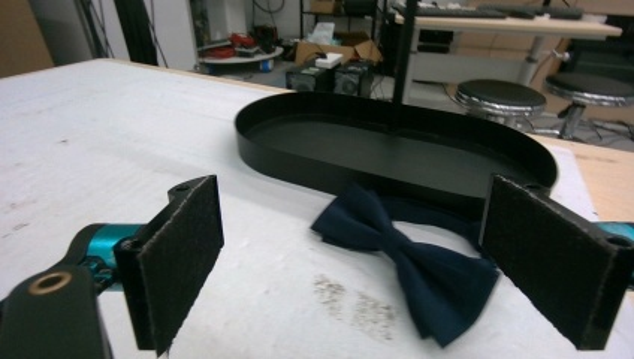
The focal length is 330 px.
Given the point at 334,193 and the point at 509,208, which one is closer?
the point at 509,208

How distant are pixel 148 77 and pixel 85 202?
14.37 inches

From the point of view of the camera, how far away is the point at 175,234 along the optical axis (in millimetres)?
73

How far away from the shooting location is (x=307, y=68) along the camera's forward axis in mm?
1648

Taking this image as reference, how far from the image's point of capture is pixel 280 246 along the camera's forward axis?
8.72 inches

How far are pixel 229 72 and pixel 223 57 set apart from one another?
142 mm

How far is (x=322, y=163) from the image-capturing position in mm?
257

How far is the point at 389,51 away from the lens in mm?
2566

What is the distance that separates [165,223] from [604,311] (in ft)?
0.296

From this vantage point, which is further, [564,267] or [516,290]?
[516,290]

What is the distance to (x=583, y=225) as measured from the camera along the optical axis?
0.223 feet

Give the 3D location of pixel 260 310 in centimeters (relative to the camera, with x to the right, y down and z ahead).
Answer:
(-3.1, 7.3, 17.9)

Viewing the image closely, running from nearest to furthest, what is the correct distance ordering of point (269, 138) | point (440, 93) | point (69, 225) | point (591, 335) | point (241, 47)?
point (591, 335) < point (69, 225) < point (269, 138) < point (440, 93) < point (241, 47)

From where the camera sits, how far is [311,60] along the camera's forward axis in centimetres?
174.8

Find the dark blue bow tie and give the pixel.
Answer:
[407, 253]

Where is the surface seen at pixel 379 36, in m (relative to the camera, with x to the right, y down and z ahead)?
(0.507, -1.156, 2.630)

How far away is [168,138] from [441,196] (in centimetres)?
28.3

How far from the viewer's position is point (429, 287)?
0.176 metres
